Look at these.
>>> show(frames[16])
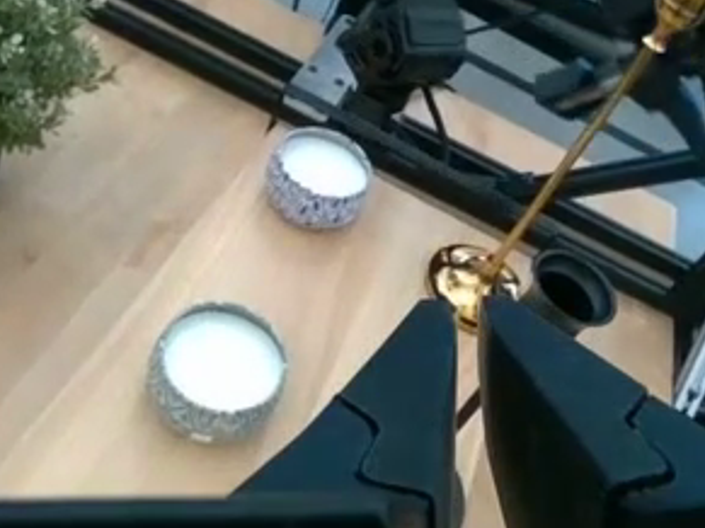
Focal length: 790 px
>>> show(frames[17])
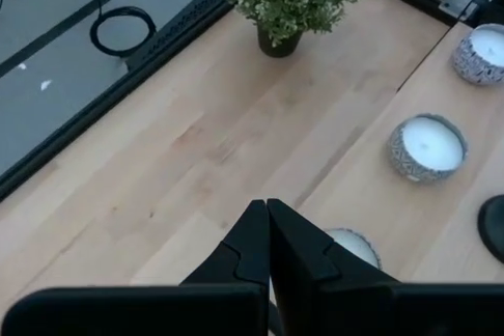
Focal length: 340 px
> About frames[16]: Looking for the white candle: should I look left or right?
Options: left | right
left
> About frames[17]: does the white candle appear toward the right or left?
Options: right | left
right
